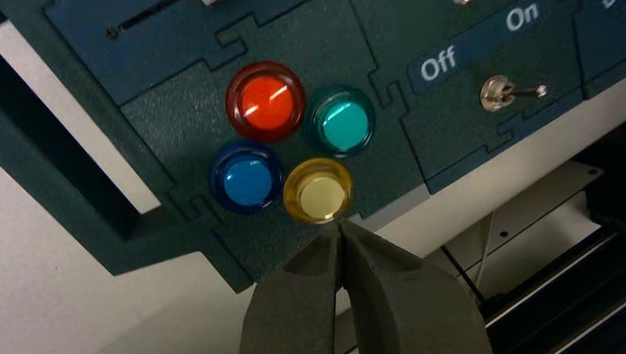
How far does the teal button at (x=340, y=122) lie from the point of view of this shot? 0.144 meters
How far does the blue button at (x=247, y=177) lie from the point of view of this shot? 0.143 meters
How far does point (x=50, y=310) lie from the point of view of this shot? 0.239 meters
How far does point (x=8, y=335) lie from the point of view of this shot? 0.238 meters
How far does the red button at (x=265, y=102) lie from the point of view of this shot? 0.135 meters
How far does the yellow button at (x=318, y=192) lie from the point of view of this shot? 0.153 meters
